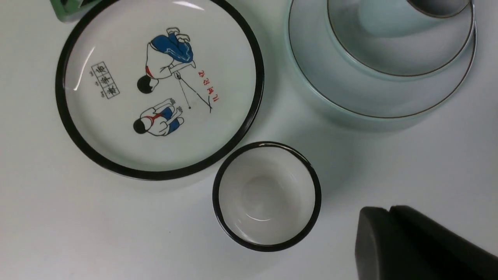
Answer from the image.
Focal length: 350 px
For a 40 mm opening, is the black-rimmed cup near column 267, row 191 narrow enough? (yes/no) no
